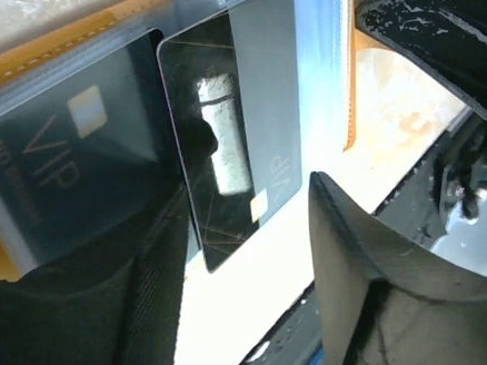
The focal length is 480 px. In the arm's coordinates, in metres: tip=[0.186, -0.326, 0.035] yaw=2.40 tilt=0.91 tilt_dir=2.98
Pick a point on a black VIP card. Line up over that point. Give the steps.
Black VIP card: at (75, 151)
Spot straight below the gripper: (232, 174)
Gap right in the image ≈ -0.048 m
Gap up in the image ≈ 0.026 m
Image right, in the arm's axes = (cos(yaw), sin(yaw)) = (cos(2.40), sin(2.40)) = (-0.737, 0.675)
Image up, in the arm's axes = (-sin(yaw), cos(yaw)) = (-0.675, -0.737)
Move = gap right * image right + gap up * image up = -0.048 * (-0.737, 0.675) + 0.026 * (-0.675, -0.737) = (0.018, -0.052) m
Target = tip + move = (0.186, -0.326) + (0.018, -0.052) = (0.204, -0.378) m
Length of the move = sqrt(0.018^2 + (-0.052)^2) = 0.055 m
Lined up to begin with (within 0.02 m)? 0.055 >= 0.02, so no
